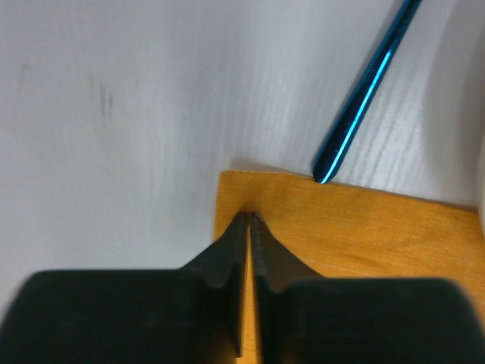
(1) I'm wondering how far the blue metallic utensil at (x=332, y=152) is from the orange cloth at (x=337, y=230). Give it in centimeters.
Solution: About 4.0 centimetres apart.
